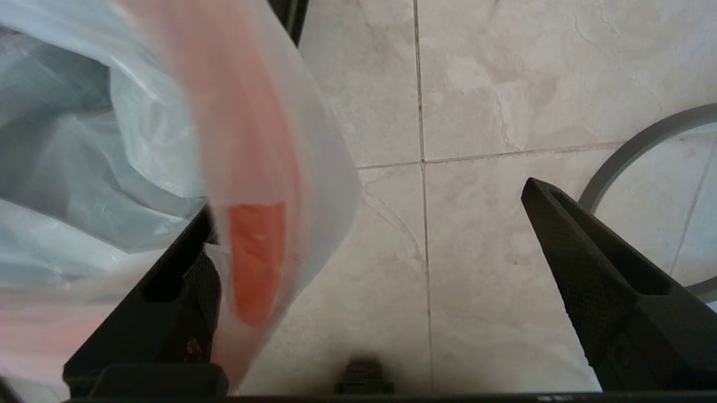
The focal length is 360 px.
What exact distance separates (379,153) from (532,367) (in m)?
0.416

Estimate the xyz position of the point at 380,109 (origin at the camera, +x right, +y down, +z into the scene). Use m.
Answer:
(0.022, -0.097, 0.379)

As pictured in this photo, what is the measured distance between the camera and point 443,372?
54.1 centimetres

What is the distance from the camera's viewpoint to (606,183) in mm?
405

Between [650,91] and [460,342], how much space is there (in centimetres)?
38.2

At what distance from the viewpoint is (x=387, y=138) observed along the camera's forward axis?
0.392 meters

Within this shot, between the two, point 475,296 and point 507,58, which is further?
point 475,296

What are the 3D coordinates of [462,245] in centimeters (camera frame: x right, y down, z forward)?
(12.9, 5.3, 45.0)

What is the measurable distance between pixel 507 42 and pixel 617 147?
6.88 inches

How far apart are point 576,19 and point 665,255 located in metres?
0.333

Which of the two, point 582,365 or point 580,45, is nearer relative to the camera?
point 580,45

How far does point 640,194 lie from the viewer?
422mm

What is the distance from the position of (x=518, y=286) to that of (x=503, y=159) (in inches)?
7.27

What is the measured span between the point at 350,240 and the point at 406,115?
0.166 metres

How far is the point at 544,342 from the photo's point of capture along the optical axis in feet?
1.715

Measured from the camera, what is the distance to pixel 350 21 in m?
0.343

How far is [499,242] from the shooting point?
44.8cm

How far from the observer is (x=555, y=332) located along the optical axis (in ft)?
1.691

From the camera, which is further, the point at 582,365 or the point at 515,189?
the point at 582,365

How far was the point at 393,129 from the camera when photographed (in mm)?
388

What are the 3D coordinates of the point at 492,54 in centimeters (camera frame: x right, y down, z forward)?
(13.1, -14.6, 35.2)
